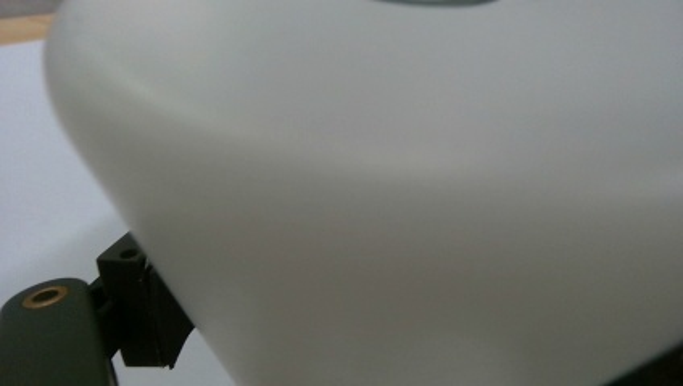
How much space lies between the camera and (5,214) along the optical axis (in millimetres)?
187

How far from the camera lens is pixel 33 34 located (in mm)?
336

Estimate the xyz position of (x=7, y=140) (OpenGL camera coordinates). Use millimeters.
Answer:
(-215, 34, -224)

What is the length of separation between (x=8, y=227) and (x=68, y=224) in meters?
0.03

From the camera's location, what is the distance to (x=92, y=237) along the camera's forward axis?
0.631 ft

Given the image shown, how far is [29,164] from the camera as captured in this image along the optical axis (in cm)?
21.5

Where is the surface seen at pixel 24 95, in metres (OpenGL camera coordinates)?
(-0.235, 0.073, -0.258)

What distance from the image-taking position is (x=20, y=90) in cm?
26.1

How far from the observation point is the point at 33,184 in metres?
0.20

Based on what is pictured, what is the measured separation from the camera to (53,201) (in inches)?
7.90

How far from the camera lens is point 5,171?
207 mm

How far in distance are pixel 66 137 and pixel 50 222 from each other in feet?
0.26

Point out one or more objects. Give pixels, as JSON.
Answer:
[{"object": "container", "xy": [387, 161]}]
